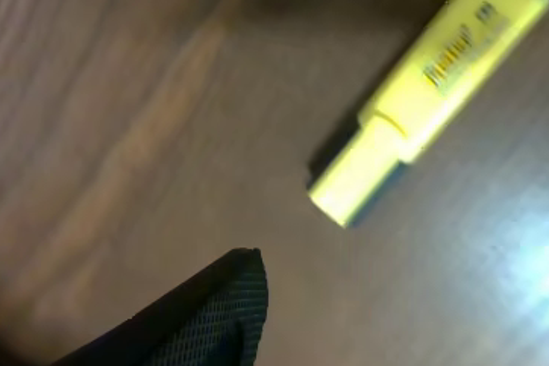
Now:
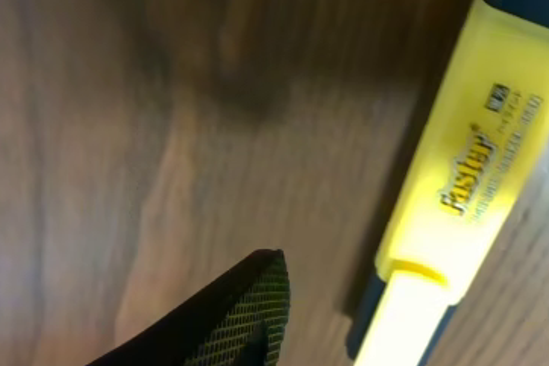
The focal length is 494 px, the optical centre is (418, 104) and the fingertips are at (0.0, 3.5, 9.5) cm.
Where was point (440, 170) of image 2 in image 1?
[430, 51]
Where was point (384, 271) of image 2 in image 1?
[364, 118]
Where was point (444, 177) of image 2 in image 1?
[432, 56]
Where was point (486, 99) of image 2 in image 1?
[477, 10]
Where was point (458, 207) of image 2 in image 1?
[435, 81]
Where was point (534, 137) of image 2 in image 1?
[499, 44]
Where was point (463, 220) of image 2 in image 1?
[435, 92]
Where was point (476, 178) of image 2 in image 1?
[453, 63]
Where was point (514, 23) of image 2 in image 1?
out of view
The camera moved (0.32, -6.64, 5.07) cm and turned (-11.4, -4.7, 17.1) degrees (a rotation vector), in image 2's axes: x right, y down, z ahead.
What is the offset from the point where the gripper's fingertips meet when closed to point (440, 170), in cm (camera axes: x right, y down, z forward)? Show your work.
Same point in image 1: (430, 51)
Lens distortion: small
Corrected for the turn = (430, 51) rotated by (11.4, 4.7, -17.1) degrees = (440, -58)
Parallax in y = -58 - 170 = -228 px
Pixels from centre = -58 - 104 = -162 px
Depth = (focal length * move down - pixels from centre * move ahead) / parallax = (494 * (-6.64) - (-162) * 5.07) / (-228) = (-3280.16 - (-821.34)) / (-228) = -2458.82 / (-228) = 10.8 cm
Right of the camera = (x - centre x) * depth / focal length = (440 - 418) * 10.8 / 494 = 0.5 cm
Down from the camera = (y - centre y) * depth / focal length = (170 - 104) * 10.8 / 494 = 1.4 cm
Offset = (right, down, depth) - fingertips = (0.5, 1.4, 10.8) - (0.0, 3.5, 9.5) = (0.5, -2.1, 1.3) cm
Is that point where the fingertips would close? no
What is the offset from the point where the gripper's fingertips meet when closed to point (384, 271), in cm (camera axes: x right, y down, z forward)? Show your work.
Same point in image 1: (364, 118)
Lens distortion: small
Corrected for the turn = (364, 118) rotated by (11.4, 4.7, -17.1) degrees = (396, 30)
Parallax in y = 30 - 271 = -241 px
Pixels from centre = 30 - 104 = -74 px
Depth = (focal length * move down - pixels from centre * move ahead) / parallax = (494 * (-6.64) - (-74) * 5.07) / (-241) = (-3280.16 - (-375.18)) / (-241) = -2904.98 / (-241) = 12.1 cm
Right of the camera = (x - centre x) * depth / focal length = (384 - 418) * 12.1 / 494 = -0.8 cm
Down from the camera = (y - centre y) * depth / focal length = (271 - 104) * 12.1 / 494 = 4.1 cm
Offset = (right, down, depth) - fingertips = (-0.8, 4.1, 12.1) - (0.0, 3.5, 9.5) = (-0.8, 0.6, 2.6) cm
Is that point where the fingertips would close? no
